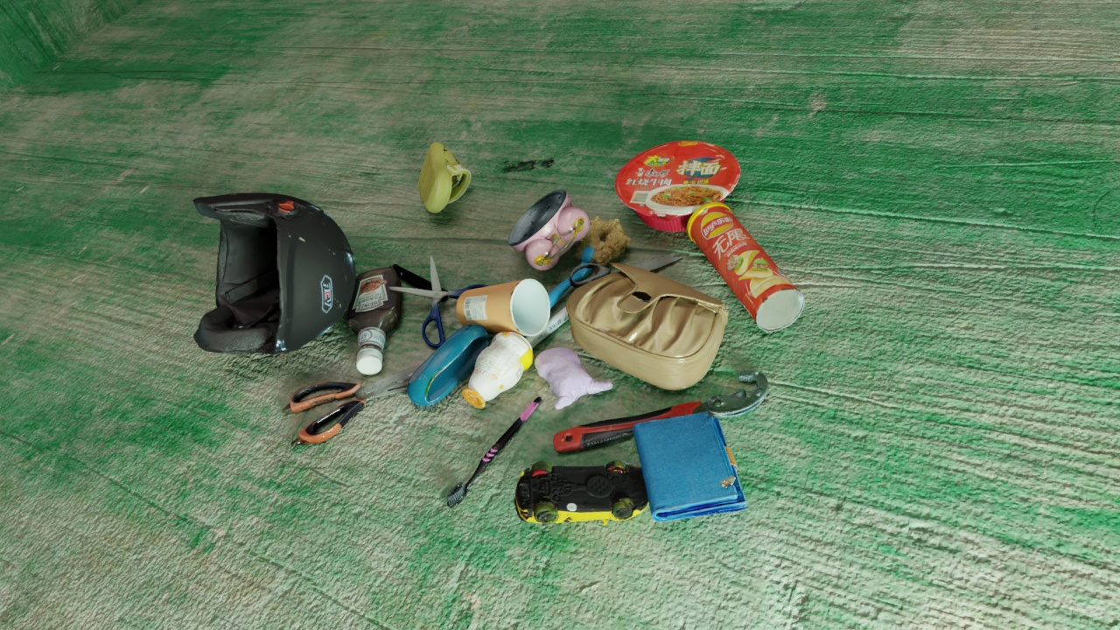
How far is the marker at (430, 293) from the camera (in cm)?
126.6
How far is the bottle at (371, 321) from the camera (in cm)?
120.6
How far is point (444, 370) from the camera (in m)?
1.052
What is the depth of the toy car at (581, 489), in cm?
90.6
